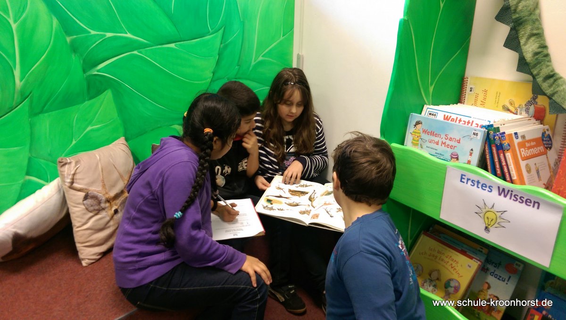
the open picture book at [303, 204] distance to camera (feet): 5
spatial distance the beige cushion at [95, 196] to the book with lighthouse cover at [445, 139] (feet): 3
